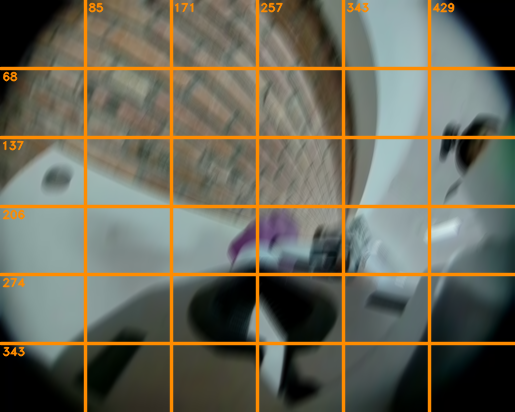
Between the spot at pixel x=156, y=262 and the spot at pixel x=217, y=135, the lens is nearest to the spot at pixel x=156, y=262.
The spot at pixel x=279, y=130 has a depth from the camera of 0.330 meters.
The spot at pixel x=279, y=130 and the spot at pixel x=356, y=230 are 0.330 meters apart.
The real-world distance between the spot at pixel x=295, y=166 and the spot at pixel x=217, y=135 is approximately 0.318 meters.
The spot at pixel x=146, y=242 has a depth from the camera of 0.194 meters.
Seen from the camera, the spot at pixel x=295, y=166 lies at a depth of 0.464 meters.
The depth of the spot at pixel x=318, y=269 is 0.182 meters.
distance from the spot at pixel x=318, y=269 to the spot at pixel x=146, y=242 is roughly 0.335 meters
